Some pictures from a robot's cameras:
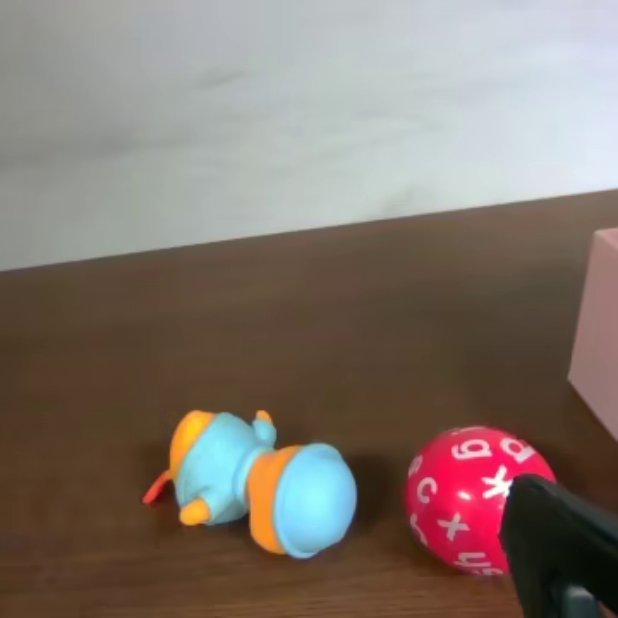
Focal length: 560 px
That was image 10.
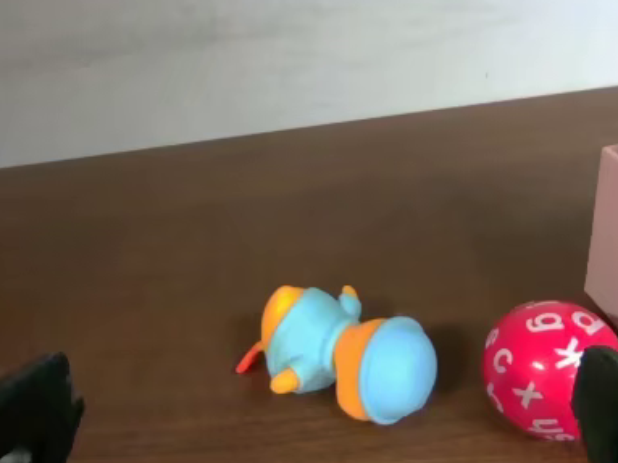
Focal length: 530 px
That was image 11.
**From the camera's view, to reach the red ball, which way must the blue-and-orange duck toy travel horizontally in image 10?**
right

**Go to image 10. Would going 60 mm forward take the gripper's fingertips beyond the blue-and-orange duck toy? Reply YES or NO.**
NO

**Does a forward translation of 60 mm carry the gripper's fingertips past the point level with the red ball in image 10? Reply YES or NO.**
NO

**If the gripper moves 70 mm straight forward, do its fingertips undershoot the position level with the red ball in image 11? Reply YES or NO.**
YES

